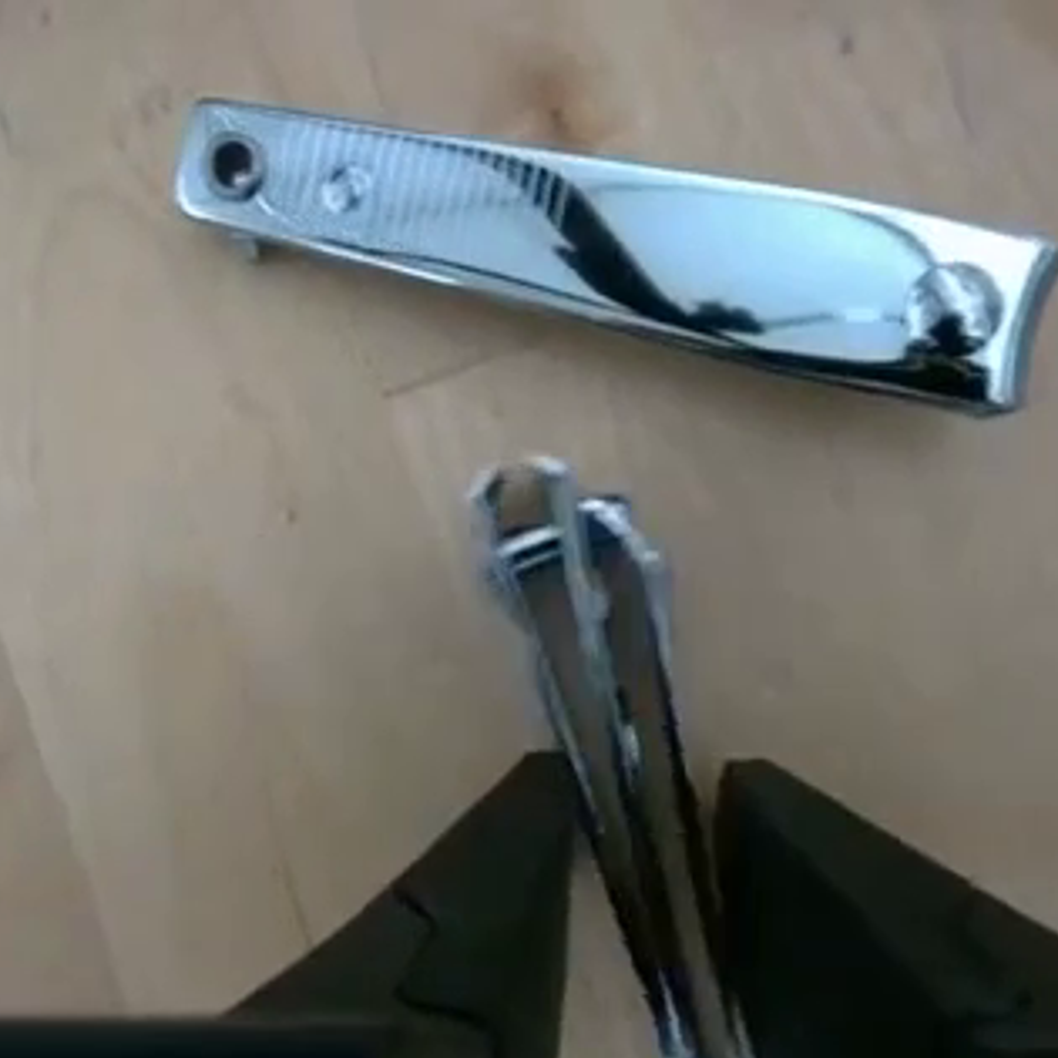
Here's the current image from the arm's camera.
Query: What's the physical length of the silver nail clipper at (864, 297)? I need it in cm. Roughly is fine. Spell it out.
Result: Seven centimetres
